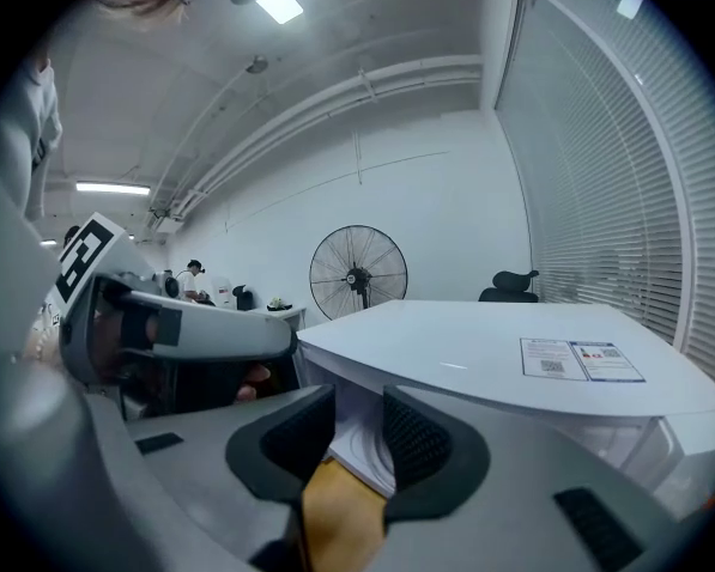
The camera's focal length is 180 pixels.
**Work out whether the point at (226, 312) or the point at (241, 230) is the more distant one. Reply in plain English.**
the point at (241, 230)

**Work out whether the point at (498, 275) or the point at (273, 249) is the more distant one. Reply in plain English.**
the point at (273, 249)

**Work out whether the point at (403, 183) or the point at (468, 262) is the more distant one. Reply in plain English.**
the point at (403, 183)

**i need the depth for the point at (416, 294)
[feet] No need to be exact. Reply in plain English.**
About 5 ft from the camera.

